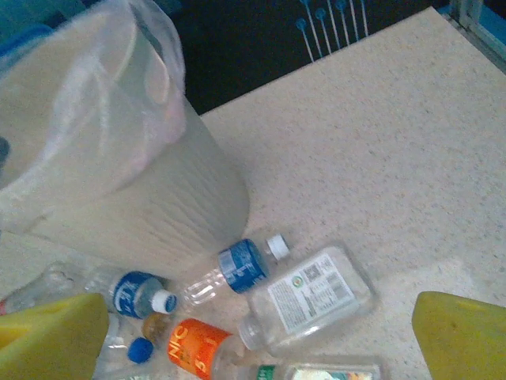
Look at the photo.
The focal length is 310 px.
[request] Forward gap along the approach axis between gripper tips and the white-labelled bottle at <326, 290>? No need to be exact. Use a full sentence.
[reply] In the gripper's forward direction, the gap from the tips to the white-labelled bottle at <326, 290> measures 8 inches.
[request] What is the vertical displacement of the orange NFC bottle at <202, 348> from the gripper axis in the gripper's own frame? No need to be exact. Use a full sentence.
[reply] In end-effector coordinates, the vertical delta from the gripper's pointing axis to the orange NFC bottle at <202, 348> is 10 inches down.
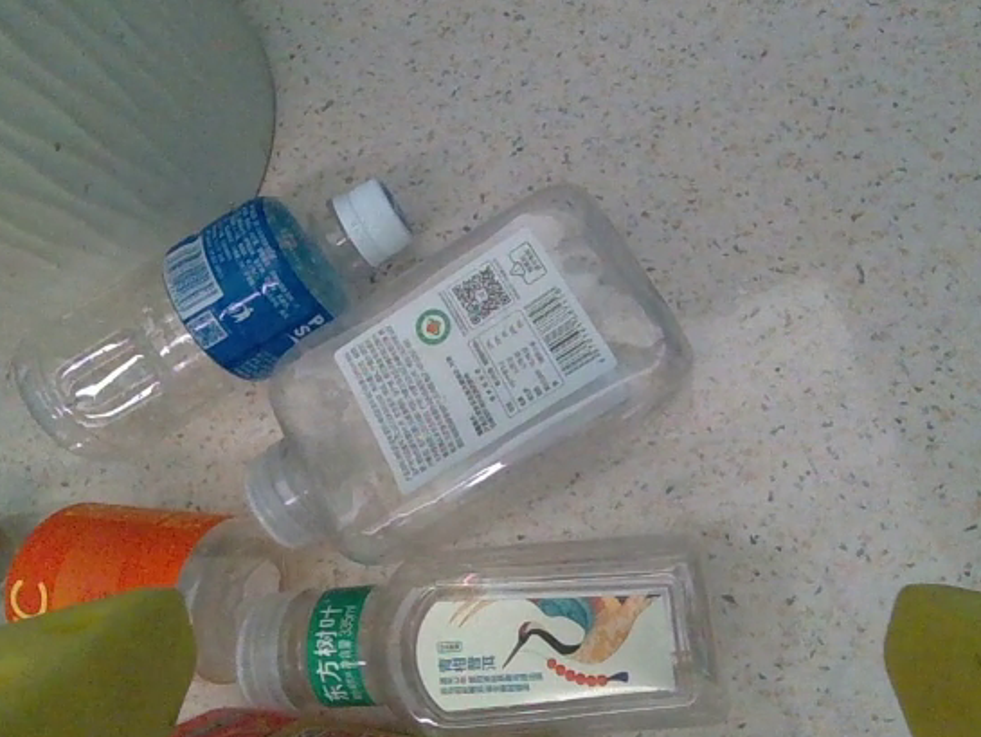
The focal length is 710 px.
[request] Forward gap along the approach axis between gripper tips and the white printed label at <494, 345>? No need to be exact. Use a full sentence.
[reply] In the gripper's forward direction, the gap from the tips to the white printed label at <494, 345> measures 6 inches.
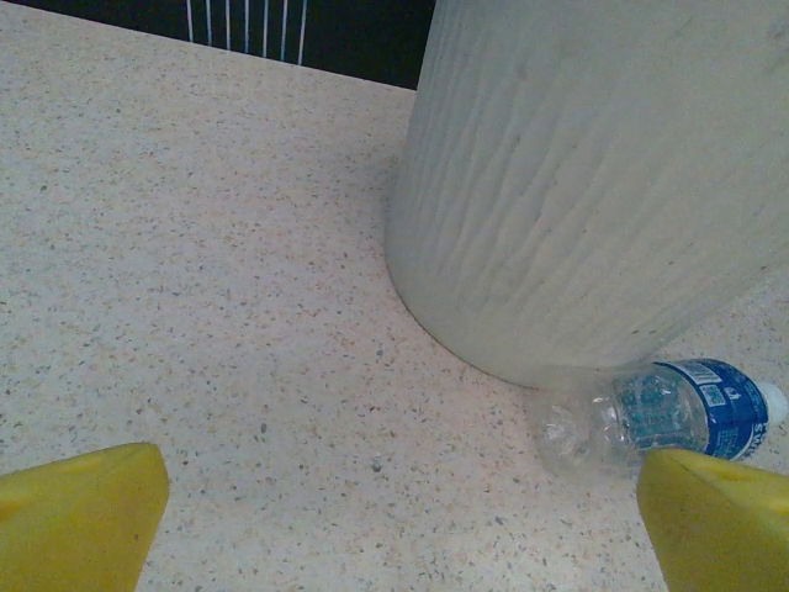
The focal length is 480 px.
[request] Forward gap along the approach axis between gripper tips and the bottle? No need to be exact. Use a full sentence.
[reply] In the gripper's forward direction, the gap from the tips to the bottle measures 6 inches.
